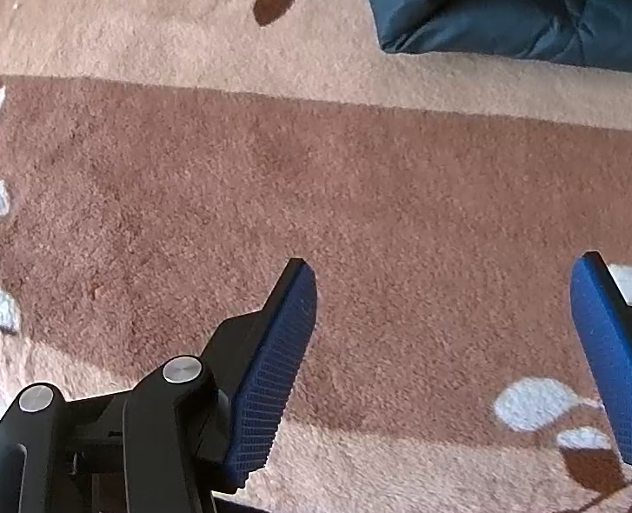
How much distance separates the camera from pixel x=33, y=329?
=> approximately 22.1 cm
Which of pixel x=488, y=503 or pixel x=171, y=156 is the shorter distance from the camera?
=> pixel x=488, y=503
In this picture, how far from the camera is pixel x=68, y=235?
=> approximately 23.1 cm
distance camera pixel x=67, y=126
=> approximately 24.7 cm
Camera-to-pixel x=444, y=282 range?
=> approximately 19.3 cm
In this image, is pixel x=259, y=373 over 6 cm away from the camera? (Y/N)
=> Y
